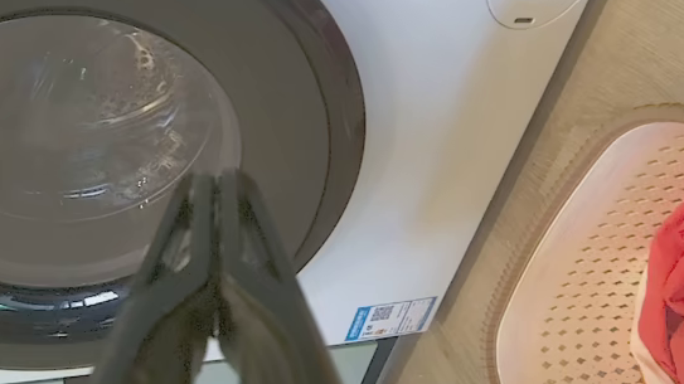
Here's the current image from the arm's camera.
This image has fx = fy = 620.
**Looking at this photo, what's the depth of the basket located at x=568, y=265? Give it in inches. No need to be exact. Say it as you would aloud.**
twenty-one inches

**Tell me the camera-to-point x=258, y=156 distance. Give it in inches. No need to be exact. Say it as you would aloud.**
twenty-one inches

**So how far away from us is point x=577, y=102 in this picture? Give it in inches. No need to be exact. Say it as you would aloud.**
twenty-five inches

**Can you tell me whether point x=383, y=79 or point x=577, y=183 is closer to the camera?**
point x=577, y=183

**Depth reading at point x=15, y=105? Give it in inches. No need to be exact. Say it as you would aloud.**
eighteen inches

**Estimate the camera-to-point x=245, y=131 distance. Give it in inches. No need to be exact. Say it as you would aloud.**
twenty inches

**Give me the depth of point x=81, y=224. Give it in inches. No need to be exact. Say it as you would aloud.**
twenty-two inches

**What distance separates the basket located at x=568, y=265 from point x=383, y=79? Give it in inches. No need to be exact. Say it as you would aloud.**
eight inches

